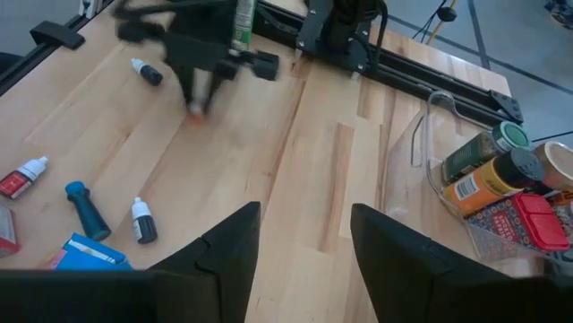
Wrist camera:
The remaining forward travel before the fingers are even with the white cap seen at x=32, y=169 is 172 millimeters.
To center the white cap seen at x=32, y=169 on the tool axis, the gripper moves 264 millimeters left and 52 millimeters down.
